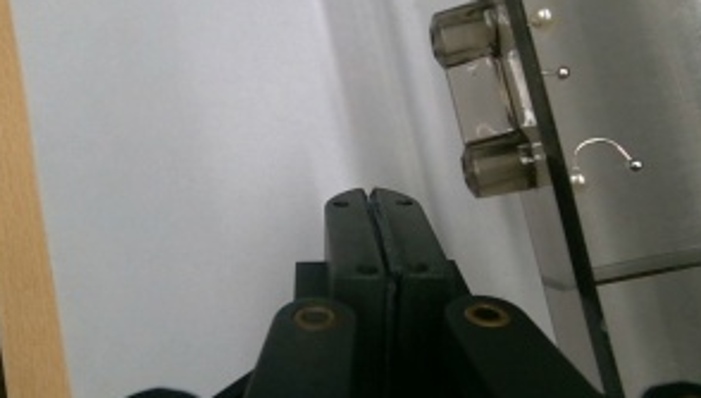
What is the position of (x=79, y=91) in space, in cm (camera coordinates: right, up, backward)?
(-7.9, 3.2, -14.7)

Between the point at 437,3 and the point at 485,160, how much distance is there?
0.230 ft

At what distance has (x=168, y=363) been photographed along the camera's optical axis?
0.14 metres

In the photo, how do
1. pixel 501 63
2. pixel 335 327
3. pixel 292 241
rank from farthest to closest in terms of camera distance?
1. pixel 292 241
2. pixel 501 63
3. pixel 335 327

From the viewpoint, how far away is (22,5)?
0.15 metres

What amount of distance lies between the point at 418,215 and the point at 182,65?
9.0 cm

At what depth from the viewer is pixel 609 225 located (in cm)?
13.6

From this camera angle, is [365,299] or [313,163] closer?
[365,299]

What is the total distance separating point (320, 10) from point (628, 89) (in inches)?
3.34

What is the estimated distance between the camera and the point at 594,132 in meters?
0.14

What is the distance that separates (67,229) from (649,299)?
6.18 inches

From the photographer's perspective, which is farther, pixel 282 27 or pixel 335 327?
pixel 282 27

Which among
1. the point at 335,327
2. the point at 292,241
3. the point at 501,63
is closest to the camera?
the point at 335,327

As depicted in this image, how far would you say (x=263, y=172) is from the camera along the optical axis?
142 millimetres

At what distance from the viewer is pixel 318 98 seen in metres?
0.14

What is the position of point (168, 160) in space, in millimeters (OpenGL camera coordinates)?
(-52, 11, -144)

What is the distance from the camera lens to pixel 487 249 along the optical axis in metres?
0.14

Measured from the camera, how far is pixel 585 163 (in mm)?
138

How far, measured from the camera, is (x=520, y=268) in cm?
13.7

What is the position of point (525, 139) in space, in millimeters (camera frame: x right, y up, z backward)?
(30, 10, -90)

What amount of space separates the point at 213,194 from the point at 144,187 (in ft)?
0.07

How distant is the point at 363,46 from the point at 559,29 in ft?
0.17
